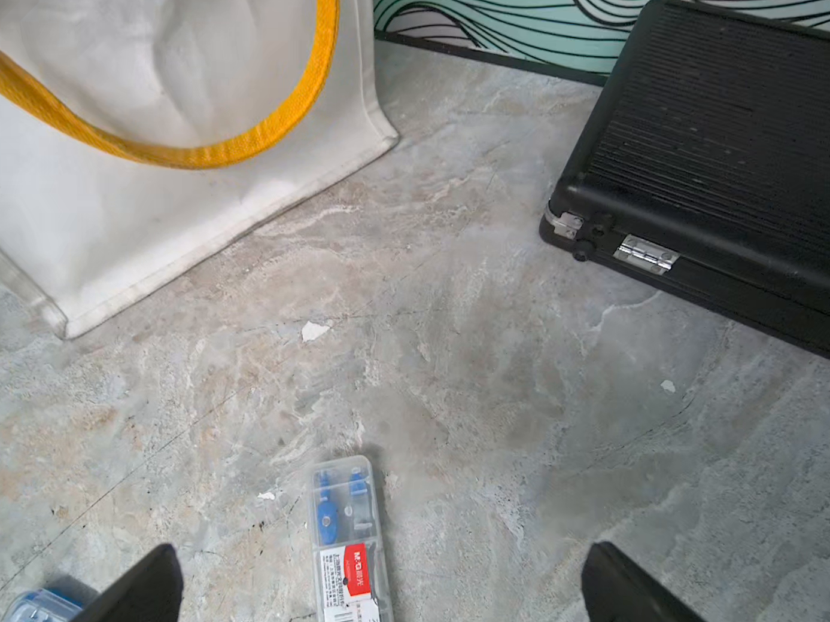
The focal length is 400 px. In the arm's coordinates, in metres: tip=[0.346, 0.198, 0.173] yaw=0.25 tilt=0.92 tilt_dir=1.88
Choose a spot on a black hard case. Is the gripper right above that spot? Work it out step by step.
Black hard case: at (757, 151)
Spot straight below the gripper: (397, 556)
Offset right in the image ≈ 0.238 m
Offset up in the image ≈ 0.219 m
Image right, in the arm's axes = (cos(yaw), sin(yaw)) = (cos(0.25), sin(0.25)) = (0.969, 0.247)
Image up, in the arm's axes = (-sin(yaw), cos(yaw)) = (-0.247, 0.969)
Move = offset right × image right + offset up × image up = 0.238 × (0.969, 0.247) + 0.219 × (-0.247, 0.969) = (0.177, 0.271) m
Target = tip + move = (0.346, 0.198) + (0.177, 0.271) = (0.523, 0.469) m
Length of the move = √(0.177² + 0.271²) = 0.324 m
Lined up (within 0.02 m)? 0.324 ≥ 0.02, so no
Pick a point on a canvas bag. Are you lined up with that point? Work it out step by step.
Canvas bag: at (170, 64)
Spot straight below the gripper: (397, 556)
Offset right in the image ≈ -0.121 m
Offset up in the image ≈ 0.235 m
Image right, in the arm's axes = (cos(yaw), sin(yaw)) = (cos(0.25), sin(0.25)) = (0.969, 0.247)
Image up, in the arm's axes = (-sin(yaw), cos(yaw)) = (-0.247, 0.969)
Move = offset right × image right + offset up × image up = -0.121 × (0.969, 0.247) + 0.235 × (-0.247, 0.969) = (-0.175, 0.198) m
Target = tip + move = (0.346, 0.198) + (-0.175, 0.198) = (0.171, 0.396) m
Length of the move = √((-0.175)² + 0.198²) = 0.264 m
Lined up (within 0.02 m)? 0.264 ≥ 0.02, so no
